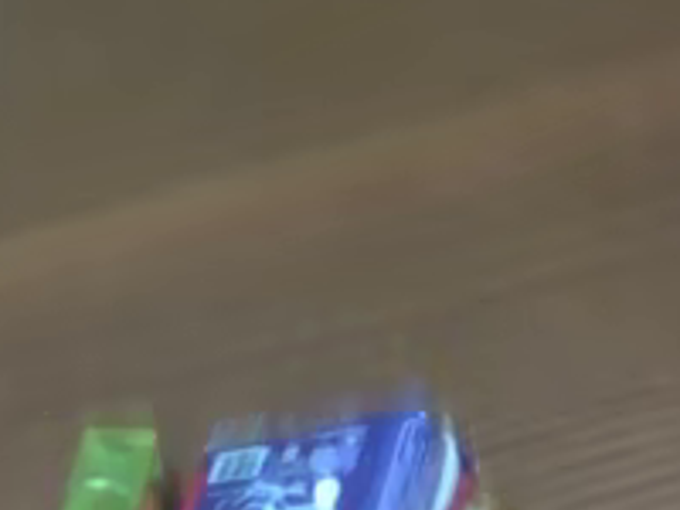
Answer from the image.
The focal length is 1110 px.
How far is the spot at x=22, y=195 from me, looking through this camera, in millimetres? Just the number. 730
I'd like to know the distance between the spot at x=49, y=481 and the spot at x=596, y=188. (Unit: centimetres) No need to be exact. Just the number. 36
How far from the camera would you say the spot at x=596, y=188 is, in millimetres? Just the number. 700
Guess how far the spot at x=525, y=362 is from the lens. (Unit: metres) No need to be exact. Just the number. 0.62
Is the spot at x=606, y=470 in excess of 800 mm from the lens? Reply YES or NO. NO.
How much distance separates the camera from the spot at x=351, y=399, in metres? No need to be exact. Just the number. 0.61
